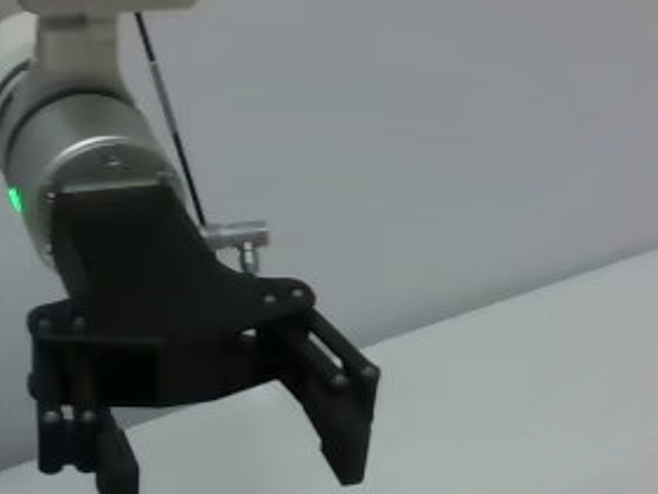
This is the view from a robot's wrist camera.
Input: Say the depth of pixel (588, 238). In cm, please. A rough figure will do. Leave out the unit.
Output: 94
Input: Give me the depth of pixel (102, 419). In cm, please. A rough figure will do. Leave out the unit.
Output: 47
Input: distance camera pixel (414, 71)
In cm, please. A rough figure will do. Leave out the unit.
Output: 89
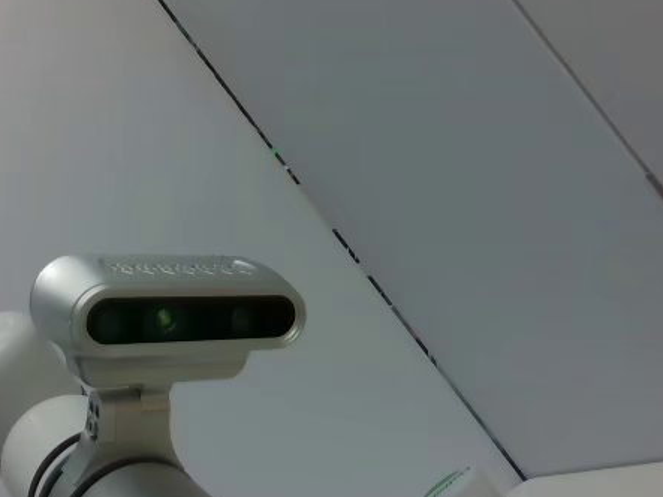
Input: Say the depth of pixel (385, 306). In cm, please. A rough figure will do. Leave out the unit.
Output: 96
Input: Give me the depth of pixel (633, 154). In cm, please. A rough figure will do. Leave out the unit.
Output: 60
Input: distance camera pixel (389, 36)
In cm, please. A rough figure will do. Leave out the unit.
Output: 72
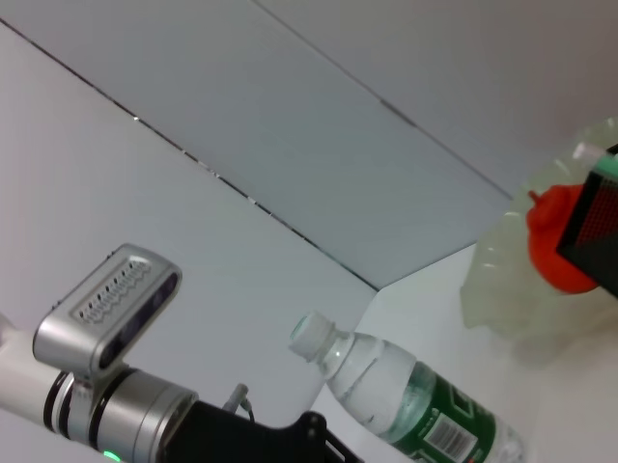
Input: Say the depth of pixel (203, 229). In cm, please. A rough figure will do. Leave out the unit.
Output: 95
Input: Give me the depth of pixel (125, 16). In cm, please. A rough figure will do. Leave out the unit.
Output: 75
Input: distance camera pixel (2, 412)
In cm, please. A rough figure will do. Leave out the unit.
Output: 79
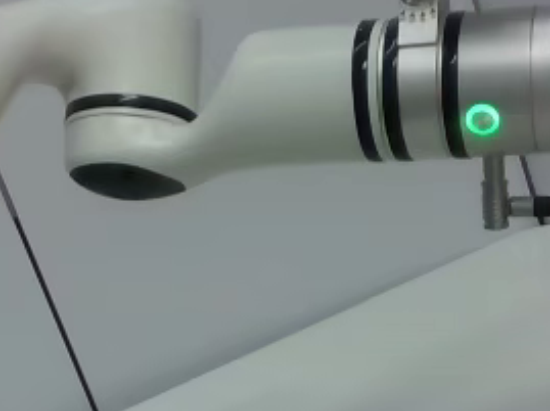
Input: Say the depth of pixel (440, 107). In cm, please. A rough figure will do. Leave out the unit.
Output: 47
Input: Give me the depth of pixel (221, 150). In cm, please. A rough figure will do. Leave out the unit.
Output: 51
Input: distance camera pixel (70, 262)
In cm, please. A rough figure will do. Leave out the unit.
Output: 93
